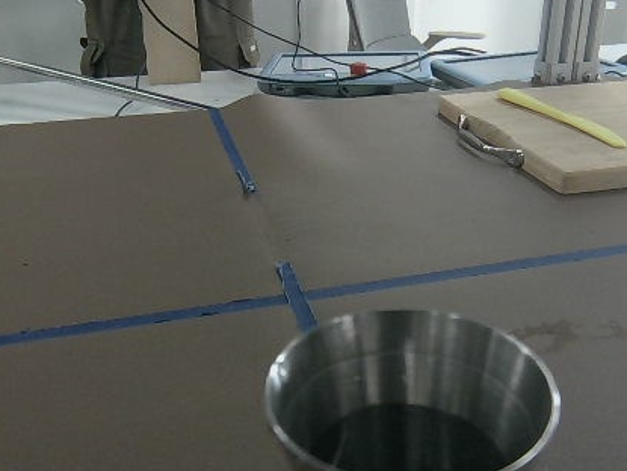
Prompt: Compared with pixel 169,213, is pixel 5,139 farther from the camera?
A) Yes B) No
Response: A

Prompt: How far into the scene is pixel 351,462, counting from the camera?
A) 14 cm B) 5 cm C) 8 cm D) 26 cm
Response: A

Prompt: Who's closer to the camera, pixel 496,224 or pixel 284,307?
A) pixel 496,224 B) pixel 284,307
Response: B

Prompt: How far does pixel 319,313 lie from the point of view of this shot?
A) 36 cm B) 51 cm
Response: A

